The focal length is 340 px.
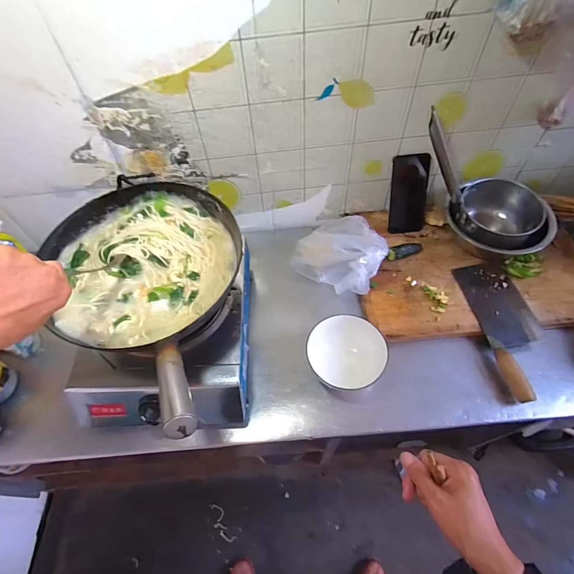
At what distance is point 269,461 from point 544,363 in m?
0.78

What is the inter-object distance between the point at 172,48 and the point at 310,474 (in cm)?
125.5

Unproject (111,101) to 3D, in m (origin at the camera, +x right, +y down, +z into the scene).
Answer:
(-0.301, -0.317, 0.589)

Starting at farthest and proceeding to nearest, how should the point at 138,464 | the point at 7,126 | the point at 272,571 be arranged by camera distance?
the point at 138,464 > the point at 272,571 > the point at 7,126

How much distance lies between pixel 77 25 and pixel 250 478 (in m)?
1.25

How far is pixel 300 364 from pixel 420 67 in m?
0.56

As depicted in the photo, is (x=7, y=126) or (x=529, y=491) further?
(x=529, y=491)

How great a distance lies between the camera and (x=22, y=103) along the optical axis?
58.9 cm

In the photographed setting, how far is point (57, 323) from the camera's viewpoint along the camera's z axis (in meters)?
0.49

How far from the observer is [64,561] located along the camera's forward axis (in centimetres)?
106.6

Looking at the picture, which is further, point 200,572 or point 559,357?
point 200,572

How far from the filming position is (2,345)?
27.1 cm

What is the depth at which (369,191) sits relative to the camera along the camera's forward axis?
807mm

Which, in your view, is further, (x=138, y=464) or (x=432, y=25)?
(x=138, y=464)

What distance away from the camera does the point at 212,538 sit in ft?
3.61

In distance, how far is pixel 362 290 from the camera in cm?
65.4

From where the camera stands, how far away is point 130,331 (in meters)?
0.49

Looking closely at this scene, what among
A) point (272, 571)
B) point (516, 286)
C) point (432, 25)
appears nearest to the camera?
point (432, 25)

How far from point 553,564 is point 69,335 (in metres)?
1.55

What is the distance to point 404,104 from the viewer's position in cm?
64.9

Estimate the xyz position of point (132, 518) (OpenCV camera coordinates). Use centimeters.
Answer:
(-51.5, 77.3, 110.5)

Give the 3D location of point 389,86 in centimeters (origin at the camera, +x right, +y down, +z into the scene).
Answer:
(18.0, -35.1, 62.1)

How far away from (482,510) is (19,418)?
2.631 ft
